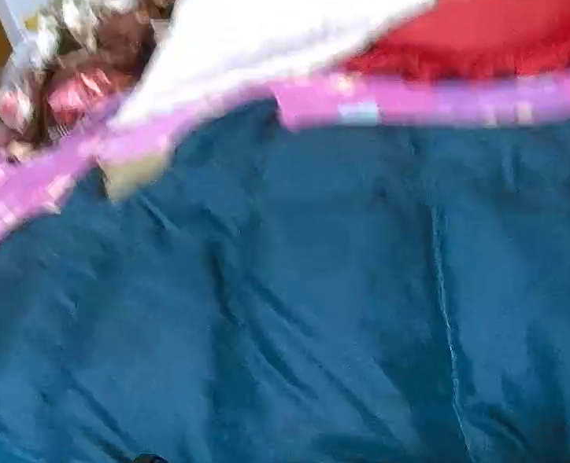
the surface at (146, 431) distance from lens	13.1 cm
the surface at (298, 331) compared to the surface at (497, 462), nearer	the surface at (497, 462)
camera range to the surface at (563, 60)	36.4 cm
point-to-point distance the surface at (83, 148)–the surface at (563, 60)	56.0 cm
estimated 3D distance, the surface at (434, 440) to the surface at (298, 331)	5.1 cm
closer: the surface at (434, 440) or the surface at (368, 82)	the surface at (434, 440)
